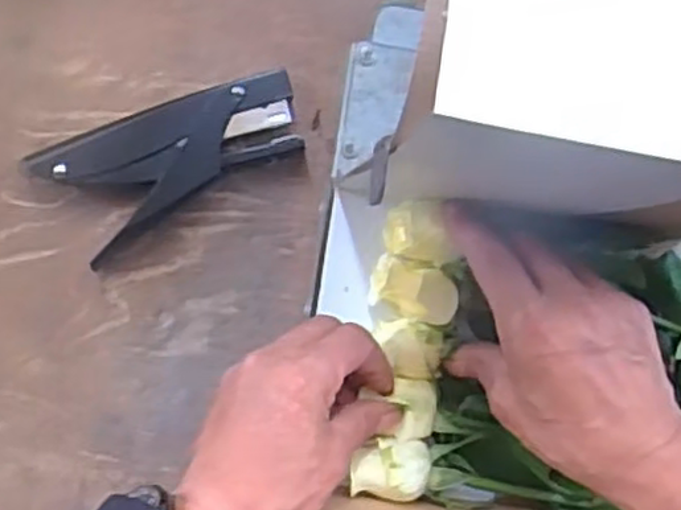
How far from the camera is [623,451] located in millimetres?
403

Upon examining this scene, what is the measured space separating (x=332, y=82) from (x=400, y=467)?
23.1 centimetres

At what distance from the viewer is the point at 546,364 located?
0.41 metres

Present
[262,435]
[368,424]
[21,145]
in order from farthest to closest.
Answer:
[21,145] > [368,424] > [262,435]

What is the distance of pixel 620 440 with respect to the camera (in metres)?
0.40

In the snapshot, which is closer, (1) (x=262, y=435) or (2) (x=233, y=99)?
(1) (x=262, y=435)

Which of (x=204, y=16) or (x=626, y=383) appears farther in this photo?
(x=204, y=16)

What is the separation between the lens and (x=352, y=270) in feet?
1.64

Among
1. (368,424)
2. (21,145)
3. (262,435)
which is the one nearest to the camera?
(262,435)

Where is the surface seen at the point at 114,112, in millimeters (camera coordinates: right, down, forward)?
(-133, -83, 508)

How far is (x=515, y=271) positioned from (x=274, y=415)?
0.439ft

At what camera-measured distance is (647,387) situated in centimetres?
41.4

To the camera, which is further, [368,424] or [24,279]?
[24,279]

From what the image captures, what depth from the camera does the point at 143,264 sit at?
20.18 inches

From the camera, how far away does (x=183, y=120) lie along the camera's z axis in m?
0.49

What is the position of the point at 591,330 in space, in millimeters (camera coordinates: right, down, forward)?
(116, 35, 404)

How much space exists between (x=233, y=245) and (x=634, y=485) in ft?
0.84

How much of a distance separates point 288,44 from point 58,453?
28.1 centimetres

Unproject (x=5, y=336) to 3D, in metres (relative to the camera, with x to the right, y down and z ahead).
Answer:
(-0.196, 0.048, 0.502)

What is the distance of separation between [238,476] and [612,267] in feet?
0.86

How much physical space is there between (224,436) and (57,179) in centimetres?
18.7

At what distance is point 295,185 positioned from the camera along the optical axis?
0.52 m

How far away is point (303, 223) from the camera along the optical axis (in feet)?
1.72
